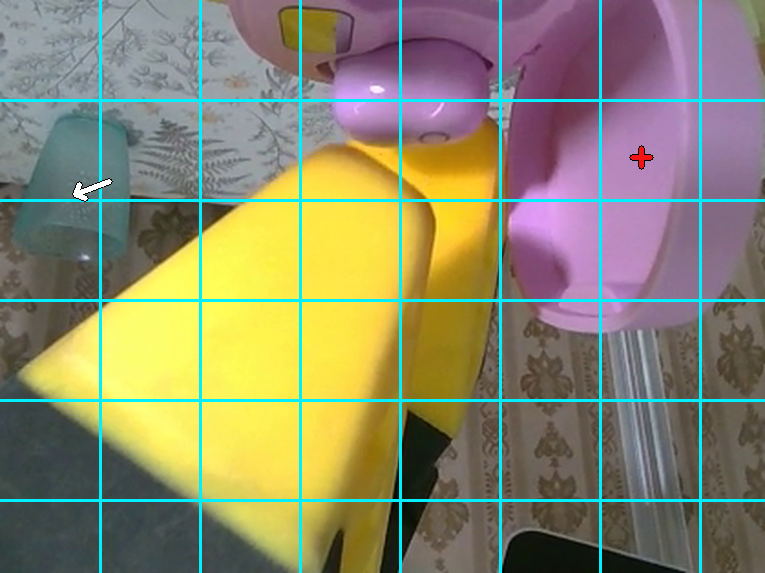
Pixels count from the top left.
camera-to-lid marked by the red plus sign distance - 3.2 inches
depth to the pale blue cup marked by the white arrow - 19.9 inches
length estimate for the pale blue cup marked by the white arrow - 4.5 inches
